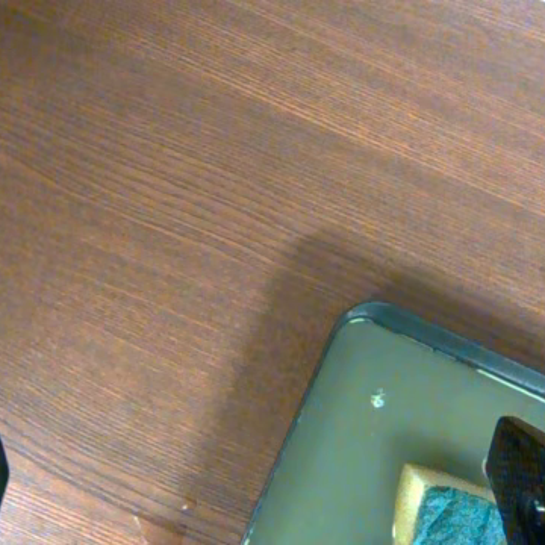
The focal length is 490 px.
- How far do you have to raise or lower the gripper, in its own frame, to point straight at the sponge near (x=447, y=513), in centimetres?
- Down by 15.6 cm.
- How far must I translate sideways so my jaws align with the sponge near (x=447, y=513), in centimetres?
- Right by 10.5 cm.
